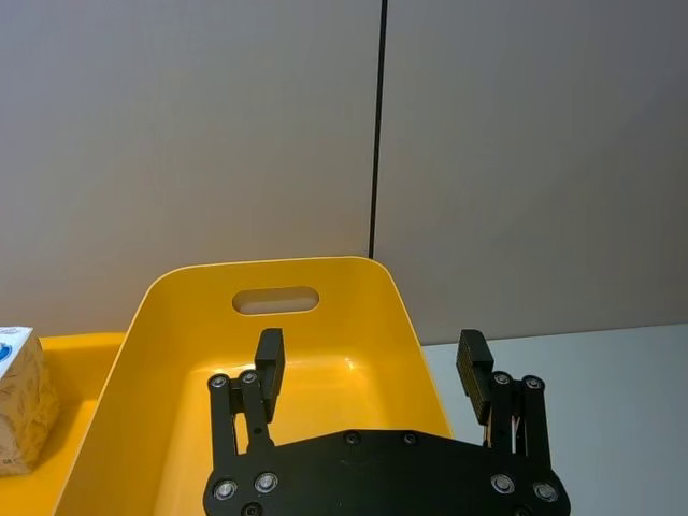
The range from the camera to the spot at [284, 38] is 28 centimeters.
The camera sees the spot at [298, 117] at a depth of 31 centimeters.
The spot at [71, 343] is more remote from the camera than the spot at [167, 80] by 7 centimeters.
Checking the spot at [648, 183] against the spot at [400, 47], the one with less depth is the spot at [400, 47].
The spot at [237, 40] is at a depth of 27 centimeters.
